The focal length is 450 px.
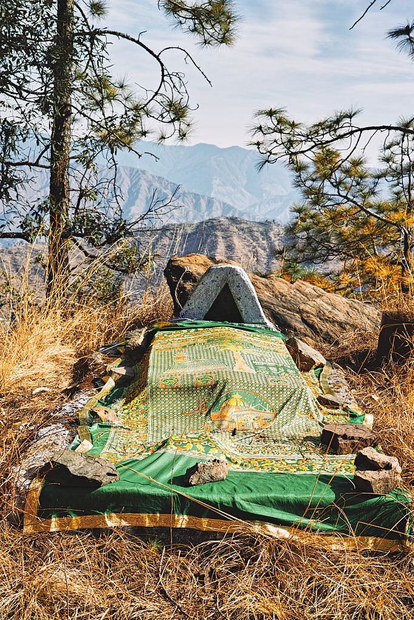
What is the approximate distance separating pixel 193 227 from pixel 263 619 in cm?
2146

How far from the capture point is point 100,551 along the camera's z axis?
5.36 feet

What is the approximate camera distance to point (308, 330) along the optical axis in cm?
400

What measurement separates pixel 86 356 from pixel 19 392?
67 centimetres

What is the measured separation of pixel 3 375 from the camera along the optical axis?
8.29 feet

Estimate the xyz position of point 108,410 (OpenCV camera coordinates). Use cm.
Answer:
(-52, 53, 236)

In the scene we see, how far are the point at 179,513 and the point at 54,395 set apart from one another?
4.18 feet

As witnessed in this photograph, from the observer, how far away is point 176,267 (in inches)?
164

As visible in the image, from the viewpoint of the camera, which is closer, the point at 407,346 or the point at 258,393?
the point at 258,393

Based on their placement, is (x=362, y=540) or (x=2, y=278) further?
(x=2, y=278)

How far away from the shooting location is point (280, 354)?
9.48 ft

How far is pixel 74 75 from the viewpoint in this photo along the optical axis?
374 centimetres

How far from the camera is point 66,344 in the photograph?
3297 mm

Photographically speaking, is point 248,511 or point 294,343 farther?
point 294,343

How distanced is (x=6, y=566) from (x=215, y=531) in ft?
2.40

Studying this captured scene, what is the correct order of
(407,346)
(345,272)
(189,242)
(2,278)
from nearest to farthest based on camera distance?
(407,346) → (2,278) → (345,272) → (189,242)

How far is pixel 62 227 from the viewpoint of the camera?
4.00 meters

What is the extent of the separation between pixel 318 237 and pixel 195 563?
5161mm

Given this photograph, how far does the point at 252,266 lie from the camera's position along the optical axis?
5.28 m

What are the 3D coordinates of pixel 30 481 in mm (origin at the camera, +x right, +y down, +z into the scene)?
(-736, 712, 1857)

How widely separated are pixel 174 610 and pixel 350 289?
5259mm

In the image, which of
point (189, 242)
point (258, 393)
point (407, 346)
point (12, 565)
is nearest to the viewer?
point (12, 565)

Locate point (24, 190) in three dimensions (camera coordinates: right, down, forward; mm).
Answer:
(-1676, -1100, 4105)
